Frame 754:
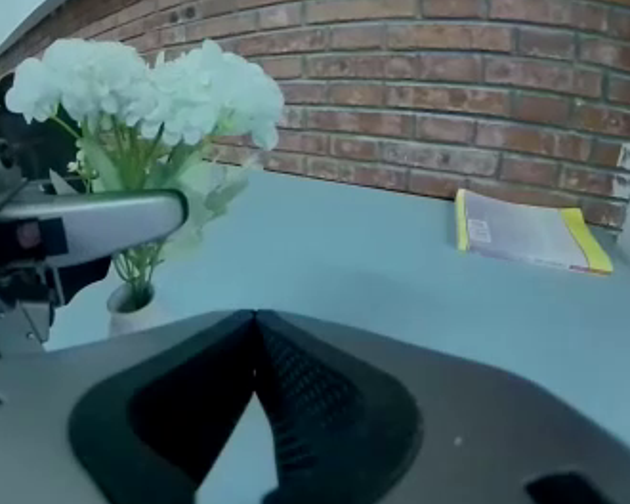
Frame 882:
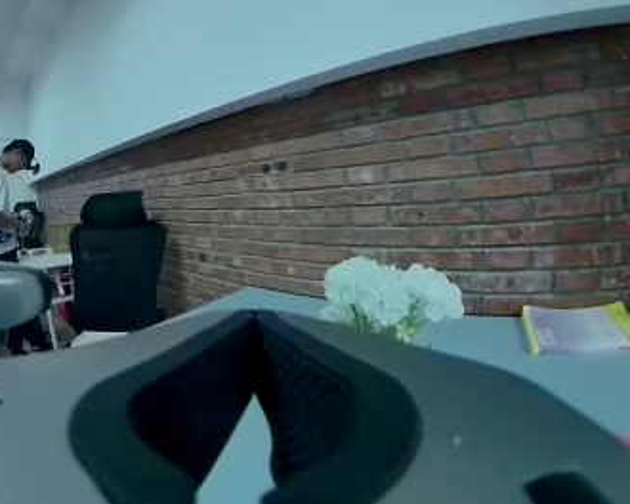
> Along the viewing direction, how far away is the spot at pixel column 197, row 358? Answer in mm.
Maybe 77 millimeters.
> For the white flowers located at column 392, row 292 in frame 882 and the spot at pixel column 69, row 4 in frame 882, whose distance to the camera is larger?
That's the spot at pixel column 69, row 4 in frame 882.
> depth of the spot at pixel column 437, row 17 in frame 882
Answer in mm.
Its depth is about 500 millimeters.
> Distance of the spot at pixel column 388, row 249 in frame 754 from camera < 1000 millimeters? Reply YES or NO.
YES
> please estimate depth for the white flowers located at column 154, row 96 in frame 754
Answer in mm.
The white flowers located at column 154, row 96 in frame 754 sits about 111 millimeters away.
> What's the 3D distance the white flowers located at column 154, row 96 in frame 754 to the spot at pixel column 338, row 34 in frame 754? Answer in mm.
The distance is about 538 millimeters.
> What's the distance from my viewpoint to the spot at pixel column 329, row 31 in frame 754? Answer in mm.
It's roughly 485 millimeters from the lens.
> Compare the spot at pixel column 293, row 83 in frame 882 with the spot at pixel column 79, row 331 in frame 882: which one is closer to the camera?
The nearer one is the spot at pixel column 293, row 83 in frame 882.
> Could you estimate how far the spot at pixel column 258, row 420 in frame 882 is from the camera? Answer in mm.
Roughly 453 millimeters.
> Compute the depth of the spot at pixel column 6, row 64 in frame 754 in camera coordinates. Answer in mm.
1142 millimeters.
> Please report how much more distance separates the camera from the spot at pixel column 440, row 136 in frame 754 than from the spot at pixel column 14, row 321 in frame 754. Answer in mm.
The spot at pixel column 440, row 136 in frame 754 sits 417 millimeters further back.
